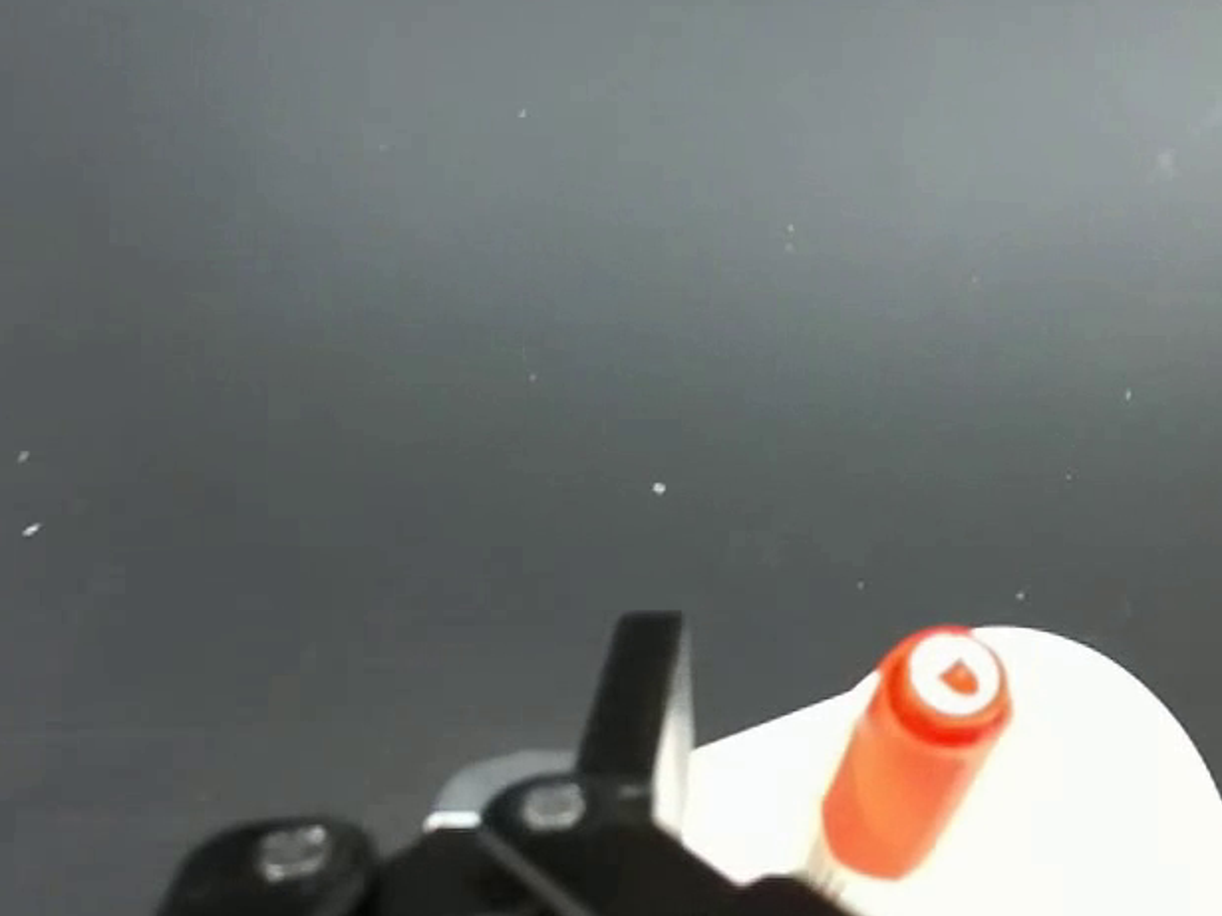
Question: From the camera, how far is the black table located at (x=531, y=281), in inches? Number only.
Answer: 12.2

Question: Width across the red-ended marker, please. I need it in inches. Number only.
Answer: 0.7

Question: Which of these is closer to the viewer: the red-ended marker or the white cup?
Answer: red-ended marker

